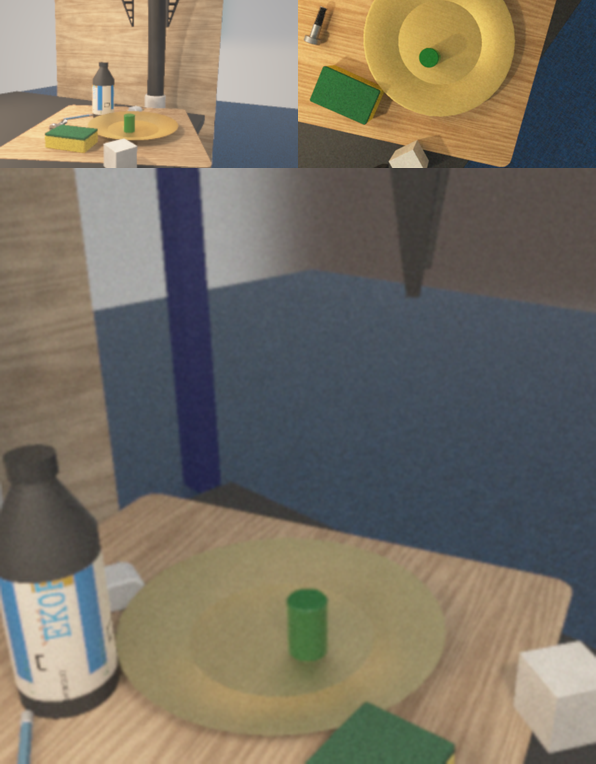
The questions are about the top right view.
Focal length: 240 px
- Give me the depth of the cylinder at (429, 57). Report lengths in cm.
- 35.0 cm
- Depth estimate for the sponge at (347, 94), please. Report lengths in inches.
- 14.8 in
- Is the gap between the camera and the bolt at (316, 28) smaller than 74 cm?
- yes
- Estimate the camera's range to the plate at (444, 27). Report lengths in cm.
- 38.5 cm
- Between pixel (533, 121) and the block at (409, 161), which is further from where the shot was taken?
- pixel (533, 121)
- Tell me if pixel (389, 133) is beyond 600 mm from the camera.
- no
